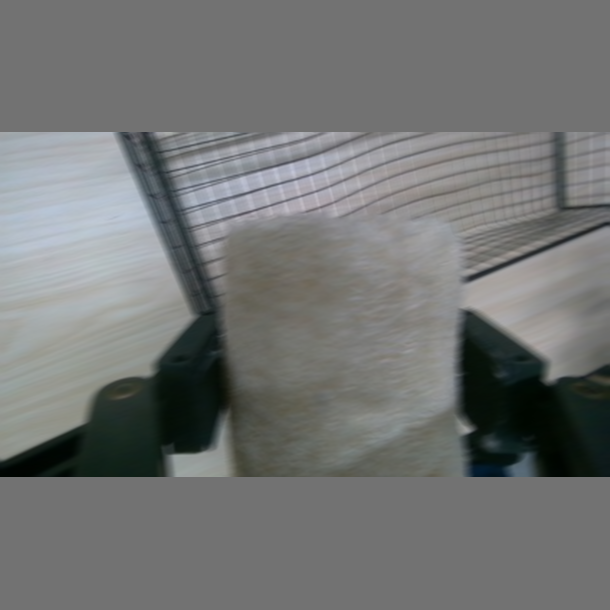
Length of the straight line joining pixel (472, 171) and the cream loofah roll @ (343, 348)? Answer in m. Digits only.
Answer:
0.293
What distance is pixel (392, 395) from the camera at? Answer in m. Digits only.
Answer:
0.065
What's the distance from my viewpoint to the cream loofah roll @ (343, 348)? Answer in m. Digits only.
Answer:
0.064
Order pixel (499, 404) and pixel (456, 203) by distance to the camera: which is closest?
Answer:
pixel (499, 404)
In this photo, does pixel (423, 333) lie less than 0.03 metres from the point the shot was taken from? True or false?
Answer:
False.
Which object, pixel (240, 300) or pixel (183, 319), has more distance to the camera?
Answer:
pixel (183, 319)
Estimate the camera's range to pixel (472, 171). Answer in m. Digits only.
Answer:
0.282
